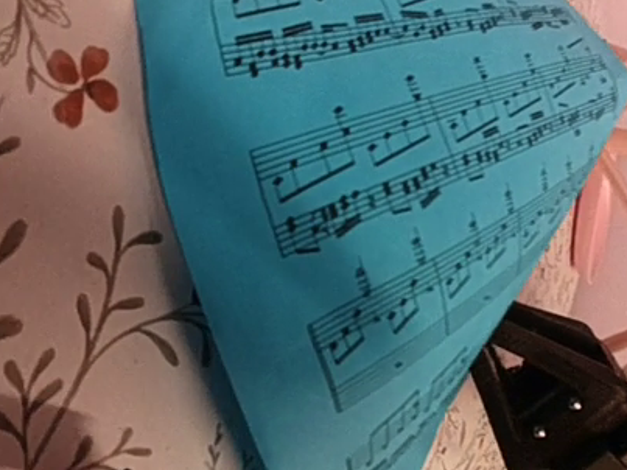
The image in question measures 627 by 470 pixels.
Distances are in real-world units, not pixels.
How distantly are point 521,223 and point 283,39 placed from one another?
90 millimetres

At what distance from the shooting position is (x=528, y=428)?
0.726ft

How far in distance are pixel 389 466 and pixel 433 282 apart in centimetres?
5.7

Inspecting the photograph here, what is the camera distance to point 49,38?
3.01 inches

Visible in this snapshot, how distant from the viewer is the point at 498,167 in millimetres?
148

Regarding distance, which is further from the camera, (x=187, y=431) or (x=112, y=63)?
(x=187, y=431)

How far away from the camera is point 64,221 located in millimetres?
86

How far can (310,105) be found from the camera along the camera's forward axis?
118 mm

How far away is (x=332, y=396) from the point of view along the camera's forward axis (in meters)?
0.12

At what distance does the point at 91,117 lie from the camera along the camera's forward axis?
0.09 m

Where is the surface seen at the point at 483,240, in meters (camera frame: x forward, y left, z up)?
(0.144, -0.048, -0.002)

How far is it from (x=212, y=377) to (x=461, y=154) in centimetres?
8.8

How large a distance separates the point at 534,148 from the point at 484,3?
2.01 inches

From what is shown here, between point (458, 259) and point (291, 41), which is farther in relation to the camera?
point (458, 259)

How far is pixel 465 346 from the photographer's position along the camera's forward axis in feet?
0.50

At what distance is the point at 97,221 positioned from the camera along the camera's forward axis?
0.09 meters

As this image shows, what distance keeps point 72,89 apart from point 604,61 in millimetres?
201

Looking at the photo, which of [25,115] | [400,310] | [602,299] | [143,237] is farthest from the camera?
[602,299]

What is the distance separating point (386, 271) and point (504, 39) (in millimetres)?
92

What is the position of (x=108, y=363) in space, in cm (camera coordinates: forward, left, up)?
(9.9, 4.1, -2.6)

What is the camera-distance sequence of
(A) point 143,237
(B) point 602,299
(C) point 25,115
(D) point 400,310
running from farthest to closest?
1. (B) point 602,299
2. (D) point 400,310
3. (A) point 143,237
4. (C) point 25,115

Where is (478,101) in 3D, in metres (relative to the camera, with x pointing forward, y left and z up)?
(0.147, -0.048, 0.039)

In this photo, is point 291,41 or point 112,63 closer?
point 112,63
